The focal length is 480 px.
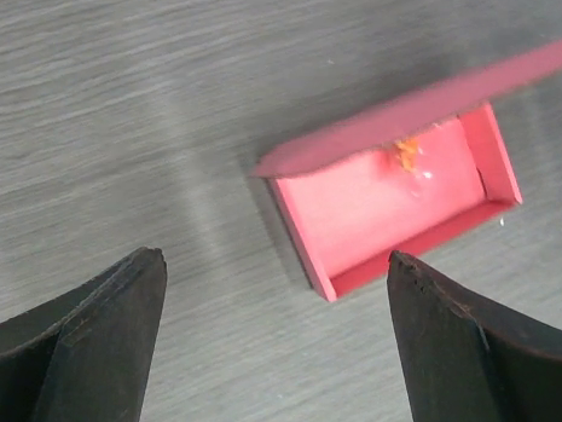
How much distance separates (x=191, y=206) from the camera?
0.248 metres

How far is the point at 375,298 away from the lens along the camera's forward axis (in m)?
0.275

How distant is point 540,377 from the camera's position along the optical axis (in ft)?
0.204

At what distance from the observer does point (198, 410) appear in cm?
25.3

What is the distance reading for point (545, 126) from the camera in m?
0.299

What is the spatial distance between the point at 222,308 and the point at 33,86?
0.145 m

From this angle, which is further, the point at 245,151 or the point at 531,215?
the point at 531,215

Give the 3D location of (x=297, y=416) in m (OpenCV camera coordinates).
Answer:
(0.009, 0.115, 0.266)

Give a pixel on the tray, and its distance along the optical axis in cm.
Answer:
(394, 208), 27.4 cm

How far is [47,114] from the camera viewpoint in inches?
9.06

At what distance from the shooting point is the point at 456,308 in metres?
0.095

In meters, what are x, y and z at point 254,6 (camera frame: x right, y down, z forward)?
(-0.014, -0.110, 0.252)

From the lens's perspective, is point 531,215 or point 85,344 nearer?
point 85,344

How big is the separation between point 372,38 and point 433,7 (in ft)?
0.146

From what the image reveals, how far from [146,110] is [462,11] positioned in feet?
0.641

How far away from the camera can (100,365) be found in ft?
0.317

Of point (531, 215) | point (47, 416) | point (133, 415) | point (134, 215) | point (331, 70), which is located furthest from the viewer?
point (531, 215)

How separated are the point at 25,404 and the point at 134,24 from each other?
21.2 centimetres
